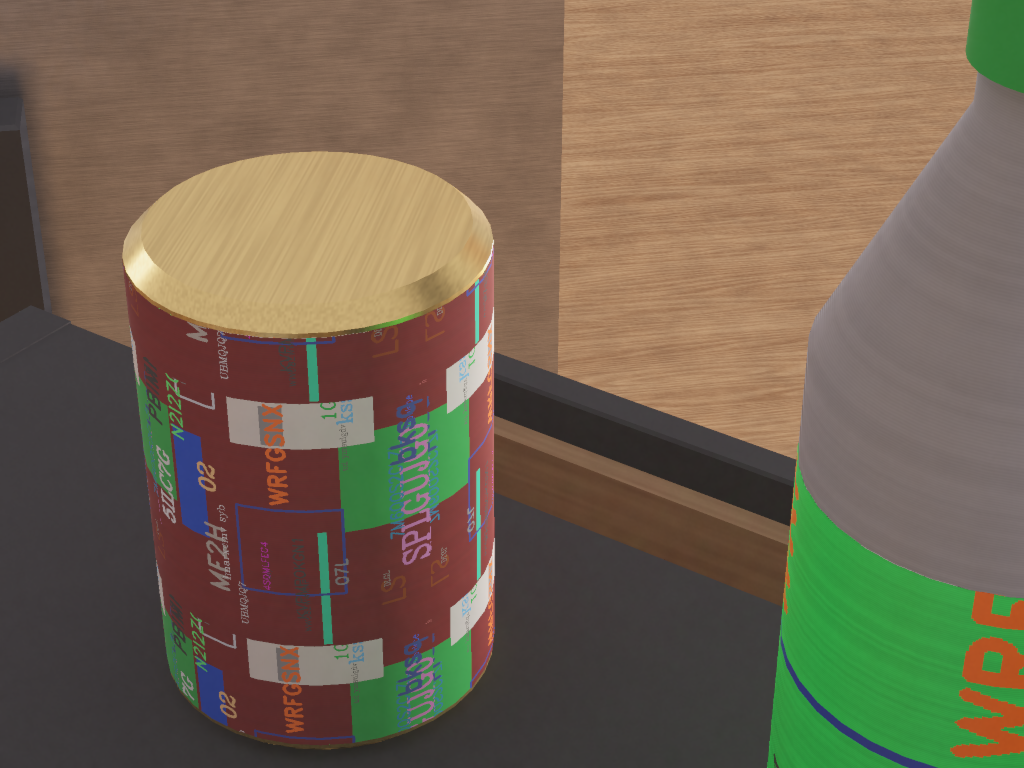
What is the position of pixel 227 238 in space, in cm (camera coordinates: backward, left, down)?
(-39.4, 5.6, -2.9)

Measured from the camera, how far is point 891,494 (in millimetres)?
285

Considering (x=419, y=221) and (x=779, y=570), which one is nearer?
(x=419, y=221)

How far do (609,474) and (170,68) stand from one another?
4.684ft

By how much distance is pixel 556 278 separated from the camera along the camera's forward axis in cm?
211.2

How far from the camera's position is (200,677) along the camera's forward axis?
0.428 m

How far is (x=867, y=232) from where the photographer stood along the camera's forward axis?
3.305 meters

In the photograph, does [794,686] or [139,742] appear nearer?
[794,686]

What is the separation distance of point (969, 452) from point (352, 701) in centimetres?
18.3

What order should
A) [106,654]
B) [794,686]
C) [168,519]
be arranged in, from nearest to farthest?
1. [794,686]
2. [168,519]
3. [106,654]

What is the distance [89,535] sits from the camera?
0.496 m

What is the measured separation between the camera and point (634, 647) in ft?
1.509

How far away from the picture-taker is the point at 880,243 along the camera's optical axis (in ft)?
0.958

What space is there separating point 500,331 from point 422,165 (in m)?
0.216

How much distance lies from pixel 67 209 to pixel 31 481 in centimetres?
151.1

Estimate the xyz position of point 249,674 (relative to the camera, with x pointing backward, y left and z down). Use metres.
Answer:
(-0.418, 0.055, 0.061)

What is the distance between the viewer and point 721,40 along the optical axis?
4.004m
